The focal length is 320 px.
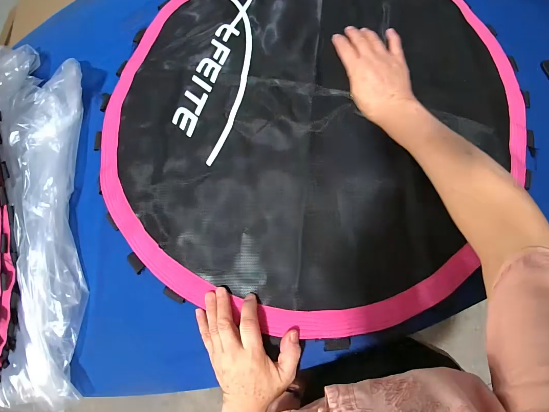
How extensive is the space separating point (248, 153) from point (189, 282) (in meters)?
0.199

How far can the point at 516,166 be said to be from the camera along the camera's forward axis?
1.175 ft

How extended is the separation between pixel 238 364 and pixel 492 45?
0.649m

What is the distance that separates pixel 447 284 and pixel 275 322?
9.05 inches

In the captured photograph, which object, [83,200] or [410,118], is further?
[83,200]

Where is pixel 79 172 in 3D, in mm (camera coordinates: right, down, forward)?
(-356, -57, 494)

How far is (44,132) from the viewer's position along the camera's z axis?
468 millimetres

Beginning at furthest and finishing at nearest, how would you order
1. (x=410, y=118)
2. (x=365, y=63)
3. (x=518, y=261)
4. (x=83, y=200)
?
(x=83, y=200) → (x=365, y=63) → (x=410, y=118) → (x=518, y=261)

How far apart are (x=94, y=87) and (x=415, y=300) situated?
67.7 cm

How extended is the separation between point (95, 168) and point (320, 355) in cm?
47.1

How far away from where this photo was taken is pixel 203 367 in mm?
409

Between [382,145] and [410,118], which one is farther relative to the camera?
[382,145]

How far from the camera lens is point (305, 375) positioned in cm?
41.8

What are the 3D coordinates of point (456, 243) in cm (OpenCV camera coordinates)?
(24.5, 5.3, 37.5)

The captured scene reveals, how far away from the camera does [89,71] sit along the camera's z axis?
1.795ft

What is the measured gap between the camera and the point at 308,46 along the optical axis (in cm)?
46.6

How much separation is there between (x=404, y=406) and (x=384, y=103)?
1.154 ft

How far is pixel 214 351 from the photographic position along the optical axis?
14.54 inches

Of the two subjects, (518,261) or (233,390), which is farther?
(233,390)

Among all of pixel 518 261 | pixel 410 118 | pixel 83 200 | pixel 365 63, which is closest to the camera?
pixel 518 261

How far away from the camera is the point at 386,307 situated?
1.208 ft

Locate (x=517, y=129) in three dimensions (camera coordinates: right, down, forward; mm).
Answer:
(381, -120, 379)

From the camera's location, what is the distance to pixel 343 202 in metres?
0.410
